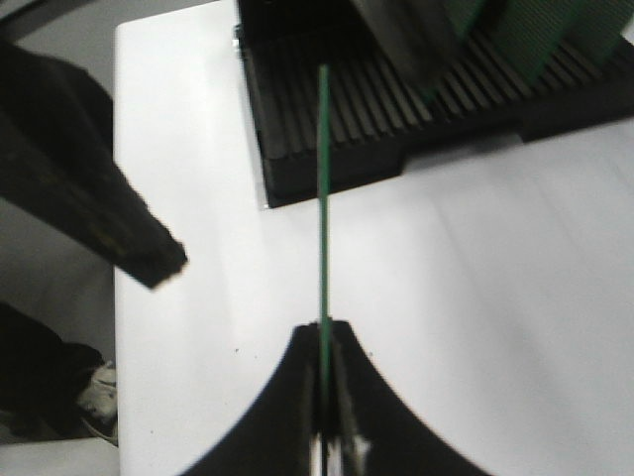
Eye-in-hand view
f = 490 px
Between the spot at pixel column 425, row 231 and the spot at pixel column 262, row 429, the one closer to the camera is the spot at pixel column 262, row 429.
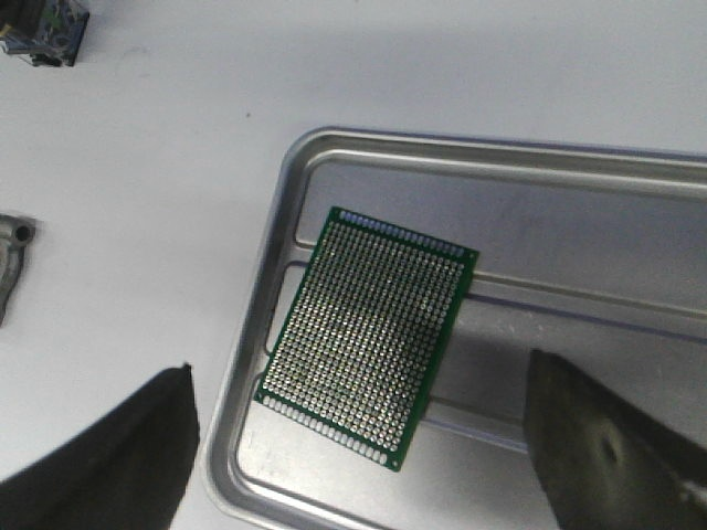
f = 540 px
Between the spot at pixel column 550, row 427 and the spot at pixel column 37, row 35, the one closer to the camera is the spot at pixel column 550, row 427.
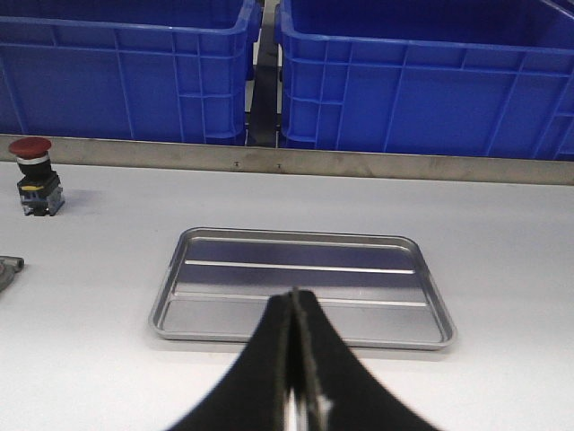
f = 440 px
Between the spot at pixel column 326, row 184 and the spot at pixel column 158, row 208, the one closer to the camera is the spot at pixel column 158, row 208.
